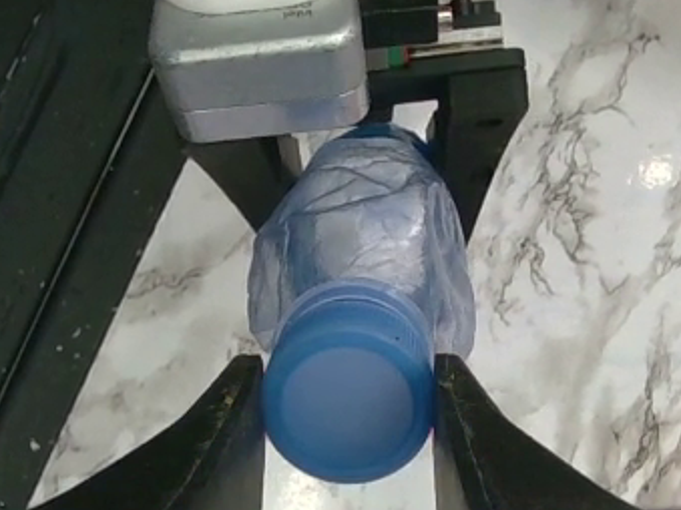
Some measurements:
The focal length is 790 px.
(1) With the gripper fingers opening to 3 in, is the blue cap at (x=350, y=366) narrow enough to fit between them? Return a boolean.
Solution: True
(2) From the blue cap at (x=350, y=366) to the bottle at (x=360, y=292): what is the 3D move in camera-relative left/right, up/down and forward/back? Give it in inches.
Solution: Right 0.0 in / up 0.5 in / forward 0.6 in
